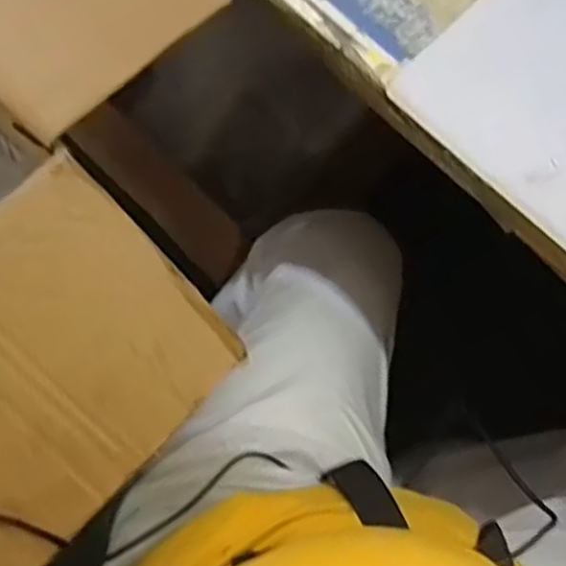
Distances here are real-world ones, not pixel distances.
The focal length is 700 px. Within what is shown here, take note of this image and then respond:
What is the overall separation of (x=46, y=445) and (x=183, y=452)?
153 millimetres

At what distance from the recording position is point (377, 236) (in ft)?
2.317

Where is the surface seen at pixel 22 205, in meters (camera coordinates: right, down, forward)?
(-0.142, -0.042, 0.374)

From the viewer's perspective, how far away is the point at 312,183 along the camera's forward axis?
914 millimetres

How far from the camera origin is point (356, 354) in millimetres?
598

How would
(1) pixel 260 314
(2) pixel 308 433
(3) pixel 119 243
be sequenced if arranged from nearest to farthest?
(3) pixel 119 243
(2) pixel 308 433
(1) pixel 260 314

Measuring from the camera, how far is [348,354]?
59.2cm

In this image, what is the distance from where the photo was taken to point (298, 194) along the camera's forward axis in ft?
3.013

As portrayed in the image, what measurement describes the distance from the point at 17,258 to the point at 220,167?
570 mm

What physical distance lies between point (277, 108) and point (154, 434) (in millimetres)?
595

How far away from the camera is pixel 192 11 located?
1.435ft

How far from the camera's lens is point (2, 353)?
14.87 inches

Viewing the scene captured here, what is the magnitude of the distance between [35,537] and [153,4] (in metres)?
0.334

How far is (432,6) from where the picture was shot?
0.445m

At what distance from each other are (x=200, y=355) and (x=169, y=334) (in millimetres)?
22

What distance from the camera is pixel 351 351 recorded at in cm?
59.6

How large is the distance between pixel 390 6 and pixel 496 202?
141mm

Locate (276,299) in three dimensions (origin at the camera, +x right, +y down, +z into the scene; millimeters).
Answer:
(-6, 14, 609)

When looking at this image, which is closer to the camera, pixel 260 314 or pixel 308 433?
pixel 308 433

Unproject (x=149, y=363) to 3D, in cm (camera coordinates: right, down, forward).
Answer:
(-7.8, 4.6, 40.4)

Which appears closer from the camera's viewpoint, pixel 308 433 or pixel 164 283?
pixel 164 283

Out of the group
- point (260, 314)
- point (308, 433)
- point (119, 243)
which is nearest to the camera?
point (119, 243)
